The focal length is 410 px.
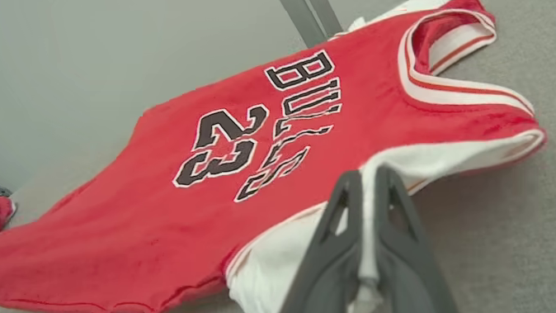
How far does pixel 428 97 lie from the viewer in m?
0.232

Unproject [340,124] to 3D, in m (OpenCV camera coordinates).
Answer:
(0.045, -0.023, 0.288)

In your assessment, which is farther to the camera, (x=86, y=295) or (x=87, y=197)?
(x=87, y=197)

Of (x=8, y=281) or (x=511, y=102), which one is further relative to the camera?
(x=8, y=281)

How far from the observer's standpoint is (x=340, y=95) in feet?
1.051

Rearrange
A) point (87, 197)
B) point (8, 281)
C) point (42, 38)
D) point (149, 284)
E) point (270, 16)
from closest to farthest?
point (149, 284), point (8, 281), point (87, 197), point (270, 16), point (42, 38)

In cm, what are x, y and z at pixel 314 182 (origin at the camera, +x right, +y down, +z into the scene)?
(2.3, 1.6, 25.0)

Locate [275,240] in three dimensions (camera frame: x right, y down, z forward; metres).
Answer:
(0.000, 0.035, 0.174)

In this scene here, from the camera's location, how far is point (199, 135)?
1.337 ft

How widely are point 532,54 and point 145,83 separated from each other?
78.3 centimetres

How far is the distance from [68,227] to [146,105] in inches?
24.72

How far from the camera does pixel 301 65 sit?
364 millimetres

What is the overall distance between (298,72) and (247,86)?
0.058 meters

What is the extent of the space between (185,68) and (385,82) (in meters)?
0.632

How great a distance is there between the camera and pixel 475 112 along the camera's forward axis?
0.674 ft

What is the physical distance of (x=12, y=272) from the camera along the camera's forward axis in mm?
296

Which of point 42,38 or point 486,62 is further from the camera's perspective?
point 42,38

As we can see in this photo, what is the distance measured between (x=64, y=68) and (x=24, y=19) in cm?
11.1

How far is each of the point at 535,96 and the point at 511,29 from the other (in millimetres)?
88

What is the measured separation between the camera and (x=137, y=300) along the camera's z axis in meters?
0.264

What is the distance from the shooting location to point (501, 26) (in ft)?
0.971

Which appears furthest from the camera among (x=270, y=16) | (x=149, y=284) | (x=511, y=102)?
(x=270, y=16)

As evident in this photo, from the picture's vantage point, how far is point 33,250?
313 mm
